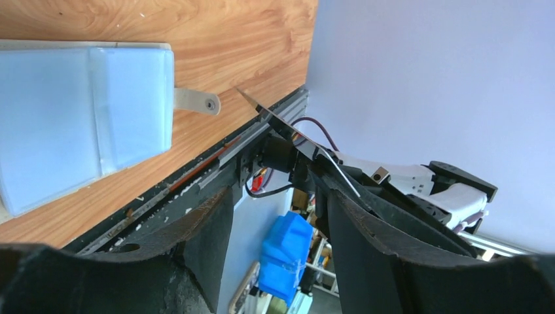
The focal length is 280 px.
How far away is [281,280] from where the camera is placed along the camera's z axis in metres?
0.817

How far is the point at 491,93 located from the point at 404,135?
0.207 metres

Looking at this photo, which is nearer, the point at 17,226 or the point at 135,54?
the point at 17,226

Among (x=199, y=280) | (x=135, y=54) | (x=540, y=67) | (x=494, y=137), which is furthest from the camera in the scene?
(x=494, y=137)

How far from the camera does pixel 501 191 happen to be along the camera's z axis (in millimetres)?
719

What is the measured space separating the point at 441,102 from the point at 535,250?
19.41 inches

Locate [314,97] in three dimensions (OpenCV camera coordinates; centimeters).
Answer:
(8.7, -17.0, 77.7)

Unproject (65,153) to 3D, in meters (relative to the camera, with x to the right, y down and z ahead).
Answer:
(-0.146, -0.004, 0.187)

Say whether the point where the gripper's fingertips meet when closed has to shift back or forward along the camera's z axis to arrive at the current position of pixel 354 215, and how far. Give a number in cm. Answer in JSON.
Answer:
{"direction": "back", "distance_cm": 4.6}

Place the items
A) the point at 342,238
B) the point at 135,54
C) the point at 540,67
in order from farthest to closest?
the point at 540,67, the point at 135,54, the point at 342,238

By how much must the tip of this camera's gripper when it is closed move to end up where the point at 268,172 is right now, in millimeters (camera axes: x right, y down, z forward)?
(-31, 11, 499)

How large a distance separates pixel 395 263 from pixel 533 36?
75.4cm

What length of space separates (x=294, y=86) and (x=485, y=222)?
2.105 ft

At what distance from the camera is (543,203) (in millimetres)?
697

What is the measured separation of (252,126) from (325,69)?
0.338 meters

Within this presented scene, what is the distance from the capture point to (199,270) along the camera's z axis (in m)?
0.087

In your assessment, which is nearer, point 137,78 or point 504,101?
point 137,78

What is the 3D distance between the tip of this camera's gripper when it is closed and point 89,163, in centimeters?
15.3

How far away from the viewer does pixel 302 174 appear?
498 millimetres

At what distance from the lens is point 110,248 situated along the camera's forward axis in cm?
26.3

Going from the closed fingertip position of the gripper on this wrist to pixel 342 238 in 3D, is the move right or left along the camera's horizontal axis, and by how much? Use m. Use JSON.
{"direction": "right", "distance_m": 0.025}

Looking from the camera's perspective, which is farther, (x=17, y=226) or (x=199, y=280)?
(x=17, y=226)

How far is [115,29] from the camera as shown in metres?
0.203

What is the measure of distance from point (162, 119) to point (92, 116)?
6.6 centimetres

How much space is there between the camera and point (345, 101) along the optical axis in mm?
753

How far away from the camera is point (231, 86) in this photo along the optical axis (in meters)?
0.383

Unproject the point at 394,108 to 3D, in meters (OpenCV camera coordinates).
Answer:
(0.286, -0.131, 0.718)
